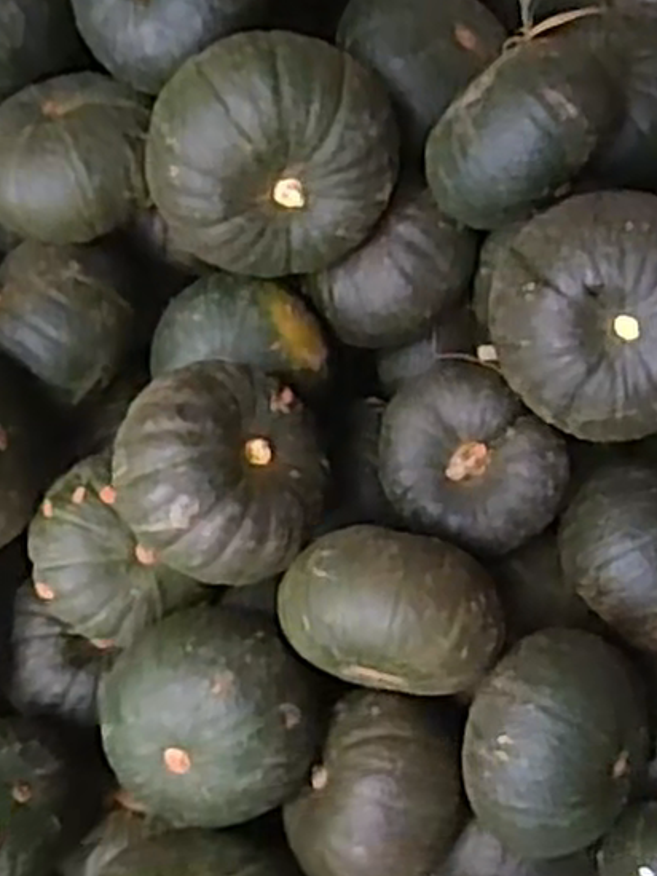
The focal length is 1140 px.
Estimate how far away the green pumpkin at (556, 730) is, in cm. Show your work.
Opposite edges: (556, 628), (556, 859)
True size: about 10.9 cm
Size in the image = 859 - 628 = 231 px
Distance = focal length * true size / size in the image = 1140 * 10.9 / 231 = 53.8 cm
